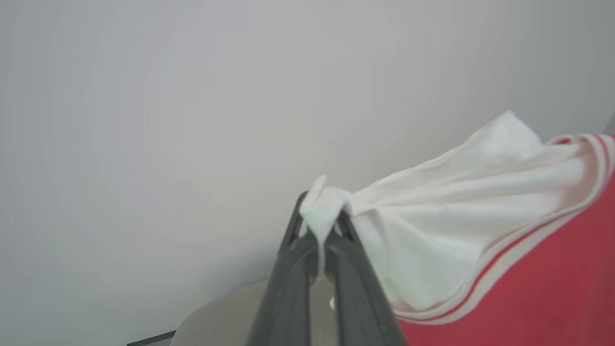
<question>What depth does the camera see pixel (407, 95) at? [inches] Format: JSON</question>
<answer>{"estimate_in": 18.0}</answer>
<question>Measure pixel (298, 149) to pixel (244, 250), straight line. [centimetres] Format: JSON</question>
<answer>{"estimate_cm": 27.1}</answer>
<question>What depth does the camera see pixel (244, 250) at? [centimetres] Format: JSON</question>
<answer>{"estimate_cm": 63.0}</answer>
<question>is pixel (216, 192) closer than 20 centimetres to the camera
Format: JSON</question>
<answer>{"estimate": false}</answer>
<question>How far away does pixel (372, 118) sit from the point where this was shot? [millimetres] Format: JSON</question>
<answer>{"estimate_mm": 479}</answer>
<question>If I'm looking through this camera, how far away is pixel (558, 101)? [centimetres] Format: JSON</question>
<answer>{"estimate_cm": 51.0}</answer>
